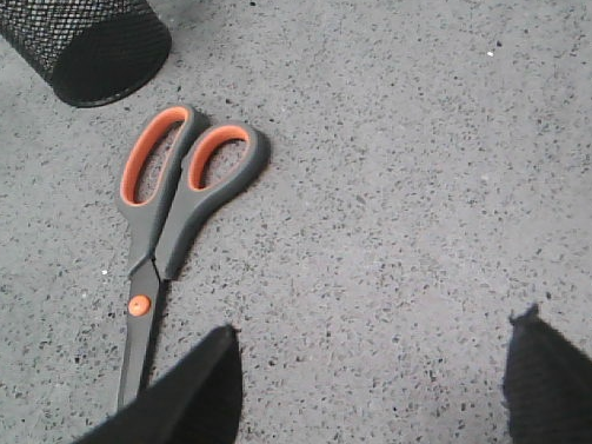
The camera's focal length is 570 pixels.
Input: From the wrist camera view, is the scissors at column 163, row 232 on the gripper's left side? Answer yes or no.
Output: Yes
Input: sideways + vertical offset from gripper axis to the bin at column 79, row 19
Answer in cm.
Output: 16.7 centimetres to the left, 5.4 centimetres up
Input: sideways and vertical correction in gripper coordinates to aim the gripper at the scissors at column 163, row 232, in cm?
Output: 10.6 centimetres to the left, 4.3 centimetres down
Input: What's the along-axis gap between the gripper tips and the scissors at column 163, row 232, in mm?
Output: 171 millimetres
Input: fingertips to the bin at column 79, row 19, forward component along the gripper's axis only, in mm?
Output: 252 millimetres
